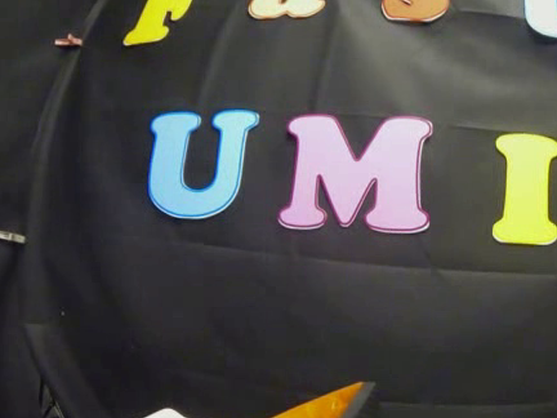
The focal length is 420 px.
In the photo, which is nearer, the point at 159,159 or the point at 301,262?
the point at 301,262

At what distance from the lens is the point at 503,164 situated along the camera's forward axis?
0.88 metres

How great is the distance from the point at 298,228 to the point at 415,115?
43.1 cm

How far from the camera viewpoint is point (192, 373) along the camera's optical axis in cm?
110.5

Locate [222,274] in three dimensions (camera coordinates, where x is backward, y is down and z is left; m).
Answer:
(-1.076, 0.186, 0.158)

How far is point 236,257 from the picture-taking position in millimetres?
1066

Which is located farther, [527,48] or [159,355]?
[159,355]

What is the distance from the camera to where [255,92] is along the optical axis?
1.10 m

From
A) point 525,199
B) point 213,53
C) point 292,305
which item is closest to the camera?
point 525,199

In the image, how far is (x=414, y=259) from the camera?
0.93 meters

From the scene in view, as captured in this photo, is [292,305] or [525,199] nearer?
[525,199]

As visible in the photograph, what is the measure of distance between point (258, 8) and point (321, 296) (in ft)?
3.13

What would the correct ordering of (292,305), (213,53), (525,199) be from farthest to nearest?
(213,53), (292,305), (525,199)

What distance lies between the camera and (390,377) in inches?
36.79

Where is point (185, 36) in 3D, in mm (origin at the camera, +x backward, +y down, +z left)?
(-1203, -586, 363)

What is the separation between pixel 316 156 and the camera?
102.6cm

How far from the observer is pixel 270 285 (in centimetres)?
103.5

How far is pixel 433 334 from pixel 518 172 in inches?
19.90

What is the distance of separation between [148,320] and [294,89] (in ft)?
2.75

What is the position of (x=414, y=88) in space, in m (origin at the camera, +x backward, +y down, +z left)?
(-0.976, -0.354, -0.327)

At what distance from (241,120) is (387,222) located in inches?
19.52

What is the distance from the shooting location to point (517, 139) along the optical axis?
0.88 m

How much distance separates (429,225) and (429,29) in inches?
24.32
